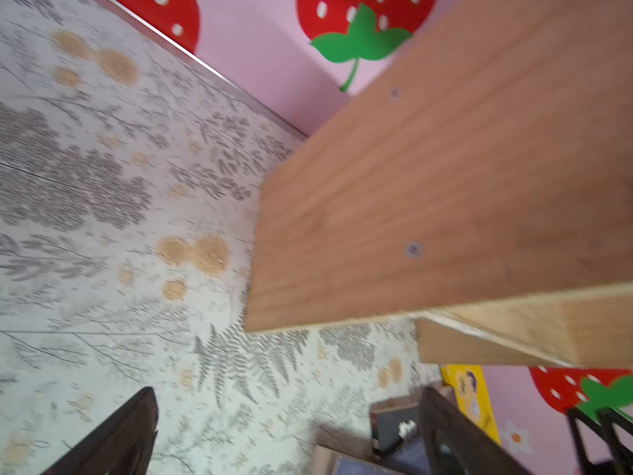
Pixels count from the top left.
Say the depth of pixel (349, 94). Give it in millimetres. approx. 443 millimetres
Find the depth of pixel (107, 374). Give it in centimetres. approx. 19.9 centimetres
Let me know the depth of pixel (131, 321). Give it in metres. approx. 0.221 metres
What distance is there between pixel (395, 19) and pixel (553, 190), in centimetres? approx. 32.3 centimetres
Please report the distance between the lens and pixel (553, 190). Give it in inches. approx. 5.6 inches
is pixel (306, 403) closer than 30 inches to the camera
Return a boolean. true
